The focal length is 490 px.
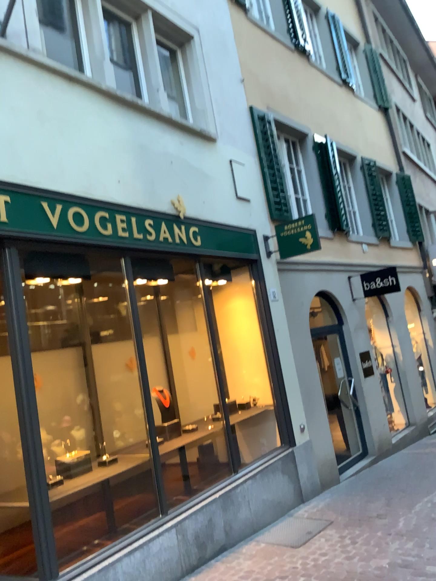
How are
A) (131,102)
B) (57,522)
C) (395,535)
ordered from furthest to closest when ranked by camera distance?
(131,102) > (395,535) > (57,522)

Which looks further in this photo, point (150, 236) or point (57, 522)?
point (150, 236)

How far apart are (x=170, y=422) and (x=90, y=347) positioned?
1.08m

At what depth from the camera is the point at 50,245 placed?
11.8ft

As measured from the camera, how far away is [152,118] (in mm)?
4902

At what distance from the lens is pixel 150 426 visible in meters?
4.38

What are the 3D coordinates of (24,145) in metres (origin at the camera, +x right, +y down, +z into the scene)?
(-1.40, -1.01, 3.54)

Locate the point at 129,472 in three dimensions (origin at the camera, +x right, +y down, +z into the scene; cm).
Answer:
(-73, 157, 405)

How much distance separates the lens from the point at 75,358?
4500 mm

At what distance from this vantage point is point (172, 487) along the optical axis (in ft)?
14.6

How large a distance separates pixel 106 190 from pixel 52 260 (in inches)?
32.5

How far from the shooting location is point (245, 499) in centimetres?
482

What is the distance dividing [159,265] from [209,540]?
2535 mm

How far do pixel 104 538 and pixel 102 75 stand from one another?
4013 mm

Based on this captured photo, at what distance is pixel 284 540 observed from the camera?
4449 mm

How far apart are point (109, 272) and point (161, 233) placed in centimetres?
72

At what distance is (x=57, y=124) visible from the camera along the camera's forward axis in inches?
152

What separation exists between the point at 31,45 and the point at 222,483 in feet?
13.6

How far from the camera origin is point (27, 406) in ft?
10.4

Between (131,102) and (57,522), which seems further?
(131,102)

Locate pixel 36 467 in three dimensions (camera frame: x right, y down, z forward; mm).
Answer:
(-1167, 1185, 3139)

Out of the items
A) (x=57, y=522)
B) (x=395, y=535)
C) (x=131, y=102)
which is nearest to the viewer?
(x=57, y=522)

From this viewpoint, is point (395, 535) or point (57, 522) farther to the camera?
point (395, 535)
